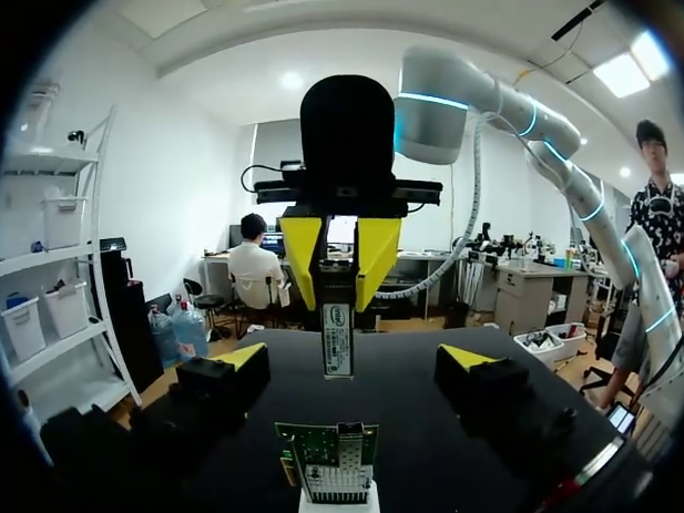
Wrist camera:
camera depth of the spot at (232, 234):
3.0m
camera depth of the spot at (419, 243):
2.9m
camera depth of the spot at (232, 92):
1.9m
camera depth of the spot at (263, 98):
2.2m
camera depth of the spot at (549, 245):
2.1m
